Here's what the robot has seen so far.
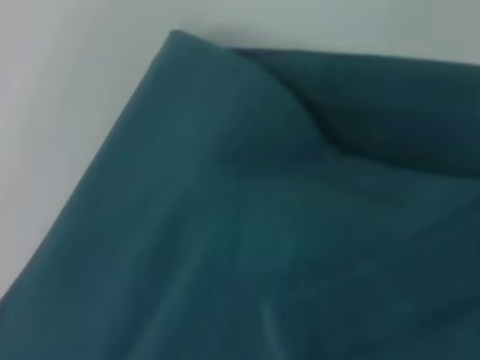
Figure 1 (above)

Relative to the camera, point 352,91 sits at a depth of 30.6cm.
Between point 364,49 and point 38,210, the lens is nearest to point 364,49.
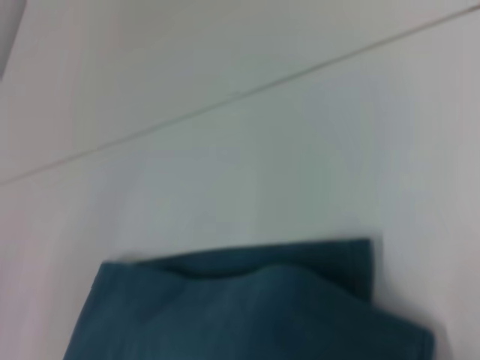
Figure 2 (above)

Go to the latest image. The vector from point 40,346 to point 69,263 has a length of 7.8cm.
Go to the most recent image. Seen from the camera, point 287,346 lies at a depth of 23.3cm.
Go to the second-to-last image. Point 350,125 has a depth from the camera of 30.0cm.
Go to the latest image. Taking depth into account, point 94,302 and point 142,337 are 9.1cm apart.
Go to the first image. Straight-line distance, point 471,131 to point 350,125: 4.5cm.
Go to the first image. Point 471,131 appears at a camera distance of 27.3cm.
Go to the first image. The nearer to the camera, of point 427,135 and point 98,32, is point 427,135.
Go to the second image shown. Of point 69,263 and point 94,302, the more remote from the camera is point 69,263.
